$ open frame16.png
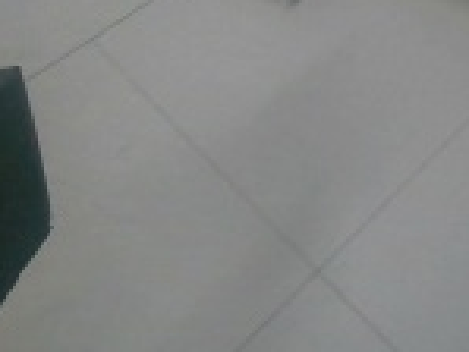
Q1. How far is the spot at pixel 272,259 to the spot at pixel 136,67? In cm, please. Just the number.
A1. 6.8

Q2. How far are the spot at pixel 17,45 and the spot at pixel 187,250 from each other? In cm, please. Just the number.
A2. 7.6

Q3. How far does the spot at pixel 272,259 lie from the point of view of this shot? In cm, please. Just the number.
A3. 18.4

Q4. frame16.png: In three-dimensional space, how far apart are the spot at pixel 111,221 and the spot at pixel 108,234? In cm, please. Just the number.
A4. 0.3

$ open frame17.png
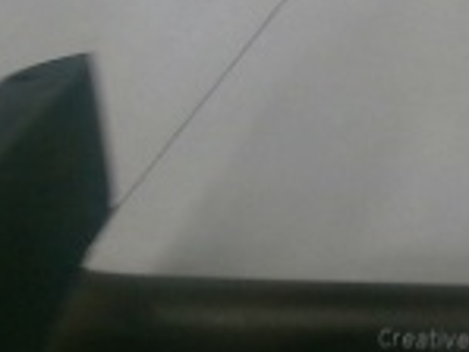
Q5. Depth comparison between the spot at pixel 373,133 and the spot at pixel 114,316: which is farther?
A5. spot at pixel 373,133

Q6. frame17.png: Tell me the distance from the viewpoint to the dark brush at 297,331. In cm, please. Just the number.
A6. 13.0

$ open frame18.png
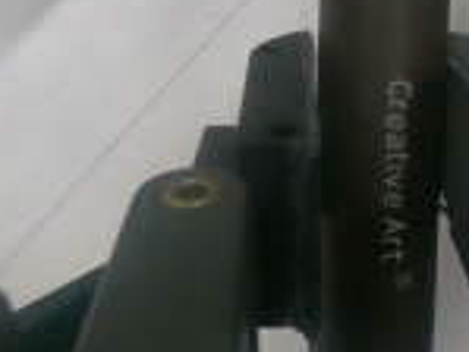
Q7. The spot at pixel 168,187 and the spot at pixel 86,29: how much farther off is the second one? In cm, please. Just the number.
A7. 16.8

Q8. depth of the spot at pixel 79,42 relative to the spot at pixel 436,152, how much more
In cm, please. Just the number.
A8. 14.8

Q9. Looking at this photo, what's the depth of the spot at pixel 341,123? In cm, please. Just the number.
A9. 9.7

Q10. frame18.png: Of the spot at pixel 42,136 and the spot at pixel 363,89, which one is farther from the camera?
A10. spot at pixel 42,136

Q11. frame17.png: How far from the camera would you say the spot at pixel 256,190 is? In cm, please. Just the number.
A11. 15.2

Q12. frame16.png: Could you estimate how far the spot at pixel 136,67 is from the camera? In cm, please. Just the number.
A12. 20.2

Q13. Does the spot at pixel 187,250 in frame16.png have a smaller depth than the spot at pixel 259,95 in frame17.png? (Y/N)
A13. N

